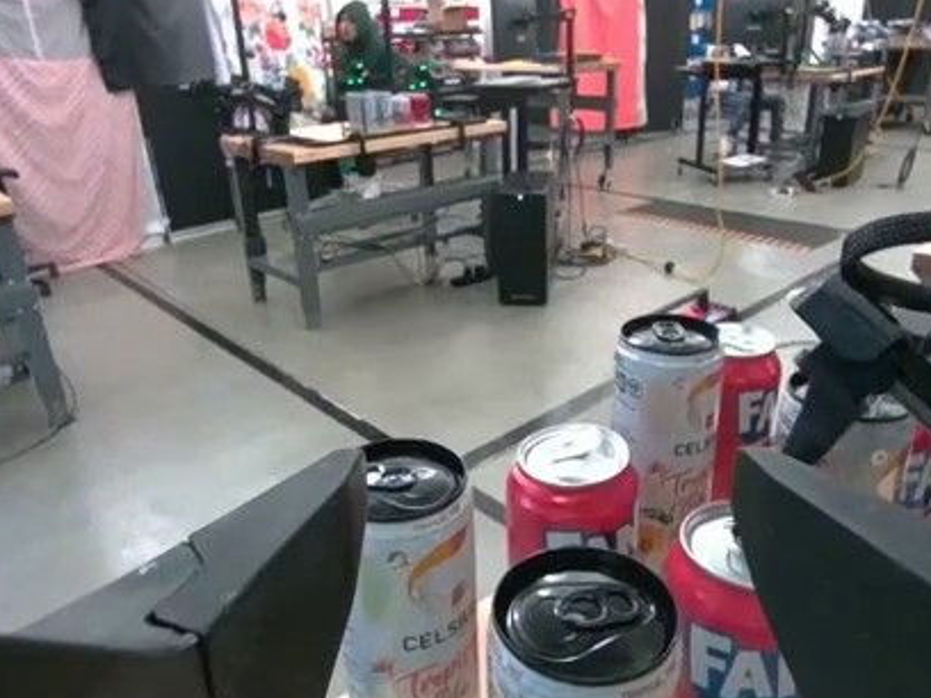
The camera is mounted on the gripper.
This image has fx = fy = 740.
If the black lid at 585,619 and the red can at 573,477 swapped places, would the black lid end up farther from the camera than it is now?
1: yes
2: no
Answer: 1
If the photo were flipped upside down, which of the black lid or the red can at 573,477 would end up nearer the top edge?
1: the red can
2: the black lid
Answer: 2
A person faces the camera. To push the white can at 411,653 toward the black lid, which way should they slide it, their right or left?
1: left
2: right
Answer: 1
